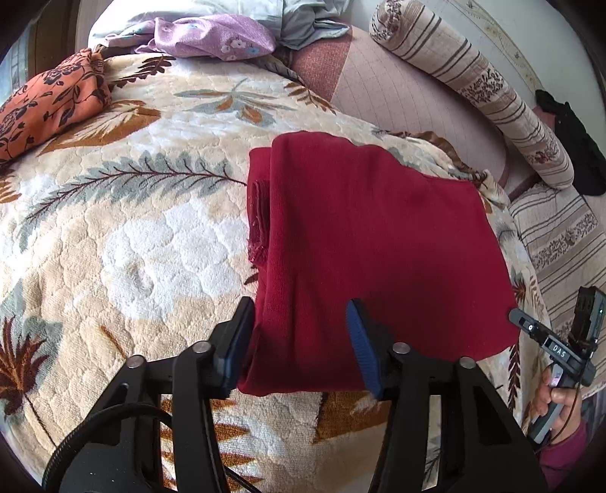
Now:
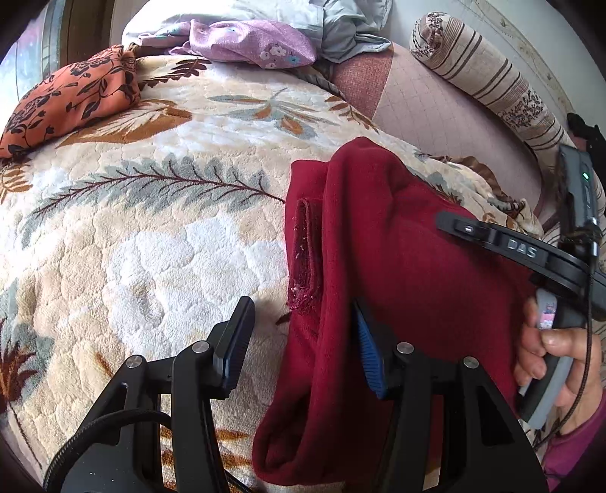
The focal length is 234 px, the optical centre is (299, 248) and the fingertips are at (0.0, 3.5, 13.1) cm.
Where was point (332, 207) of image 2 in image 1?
[279, 188]
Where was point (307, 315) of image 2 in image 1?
[260, 265]
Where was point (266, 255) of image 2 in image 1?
[232, 230]
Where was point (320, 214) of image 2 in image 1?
[268, 192]
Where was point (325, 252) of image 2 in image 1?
[274, 223]
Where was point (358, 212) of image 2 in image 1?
[302, 190]
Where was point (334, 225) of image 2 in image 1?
[281, 202]
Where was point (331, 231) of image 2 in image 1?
[279, 206]
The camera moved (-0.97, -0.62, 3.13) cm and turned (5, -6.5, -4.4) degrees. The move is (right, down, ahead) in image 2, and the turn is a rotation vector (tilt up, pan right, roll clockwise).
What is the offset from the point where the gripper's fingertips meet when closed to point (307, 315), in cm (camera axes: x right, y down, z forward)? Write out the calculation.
Same point in image 1: (260, 265)
Lens distortion: too large to triangulate
Depth ≈ 11.1 cm
Right of the camera = (x - centre x) · depth / focal length = (307 - 299) · 11.1 / 234 = 0.4 cm
Down from the camera = (y - centre y) · depth / focal length = (315 - 248) · 11.1 / 234 = 3.2 cm
From the fingertips = (right, down, depth) - fingertips = (0.4, 3.2, 11.1) - (0.0, 3.5, 13.1) = (0.4, -0.3, -2.0) cm
Between the fingers? yes
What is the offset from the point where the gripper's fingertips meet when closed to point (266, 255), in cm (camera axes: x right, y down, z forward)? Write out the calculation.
Same point in image 1: (232, 230)
Lens distortion: small
With the camera's turn undone = (232, 230) rotated by (-5, 6.5, 4.4) degrees = (261, 247)
Shift in y = 247 - 255 = -8 px, too small to triangulate
Depth ≈ 14.7 cm
Right of the camera = (x - centre x) · depth / focal length = (266 - 299) · 14.7 / 234 = -2.1 cm
Down from the camera = (y - centre y) · depth / focal length = (255 - 248) · 14.7 / 234 = 0.4 cm
From the fingertips = (right, down, depth) - fingertips = (-2.1, 0.4, 14.7) - (0.0, 3.5, 13.1) = (-2.1, -3.1, 1.6) cm
Between the fingers? no
